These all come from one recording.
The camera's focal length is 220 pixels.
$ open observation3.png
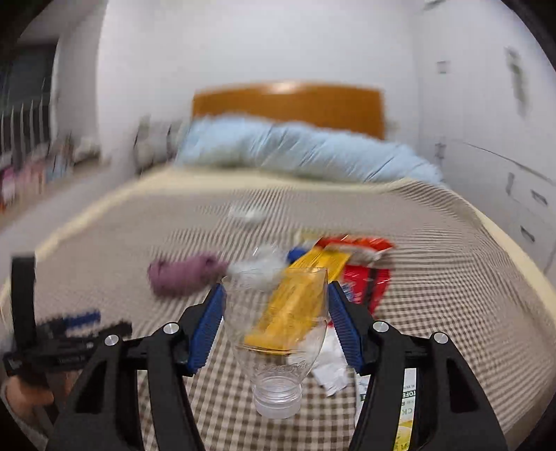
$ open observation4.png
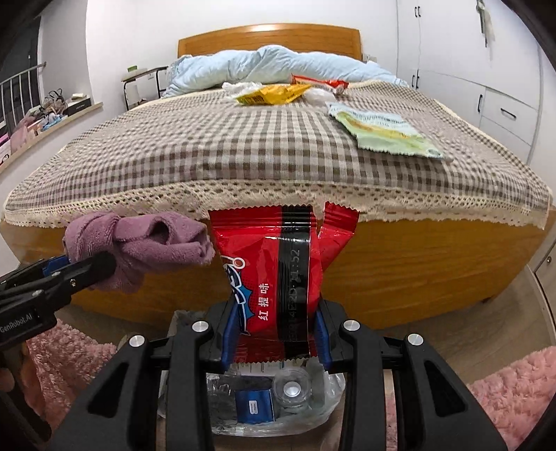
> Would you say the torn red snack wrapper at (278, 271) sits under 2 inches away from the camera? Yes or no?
no
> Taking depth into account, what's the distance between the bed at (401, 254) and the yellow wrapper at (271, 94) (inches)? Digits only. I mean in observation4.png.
12.6
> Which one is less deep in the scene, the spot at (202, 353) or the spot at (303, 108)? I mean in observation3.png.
spot at (202, 353)
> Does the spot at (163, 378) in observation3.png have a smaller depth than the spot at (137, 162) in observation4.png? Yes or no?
yes
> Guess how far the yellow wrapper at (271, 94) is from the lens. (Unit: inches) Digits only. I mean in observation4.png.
12.7
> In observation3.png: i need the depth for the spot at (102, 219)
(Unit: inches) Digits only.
23.3
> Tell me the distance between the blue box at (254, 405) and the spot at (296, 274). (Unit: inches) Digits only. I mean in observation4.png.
11.9
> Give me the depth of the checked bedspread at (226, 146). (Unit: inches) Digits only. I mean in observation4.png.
7.1
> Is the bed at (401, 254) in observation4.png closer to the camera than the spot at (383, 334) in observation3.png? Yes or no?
no
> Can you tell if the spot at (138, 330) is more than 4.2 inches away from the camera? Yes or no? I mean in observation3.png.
yes
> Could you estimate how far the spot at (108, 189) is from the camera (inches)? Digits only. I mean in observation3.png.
54.6
